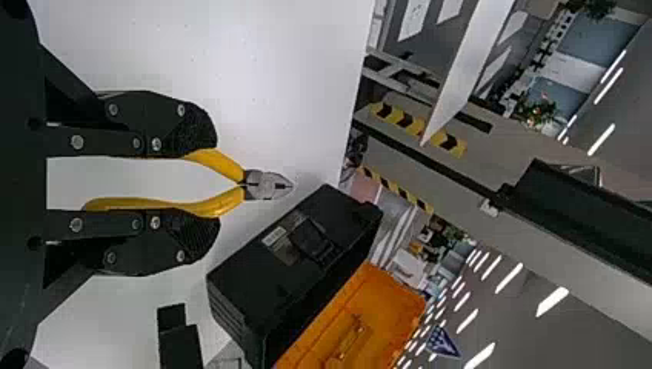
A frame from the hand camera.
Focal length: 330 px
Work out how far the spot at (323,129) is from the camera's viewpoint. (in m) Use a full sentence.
The range from the camera to the spot at (323,129) is 0.62 m.
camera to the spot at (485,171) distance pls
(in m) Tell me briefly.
The spot at (485,171) sits 2.46 m from the camera.
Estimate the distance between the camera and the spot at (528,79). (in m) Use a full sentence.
The spot at (528,79) lies at roughly 10.79 m from the camera.
